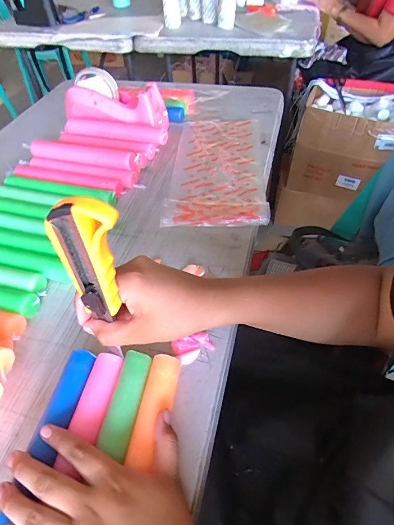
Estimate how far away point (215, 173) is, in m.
0.556
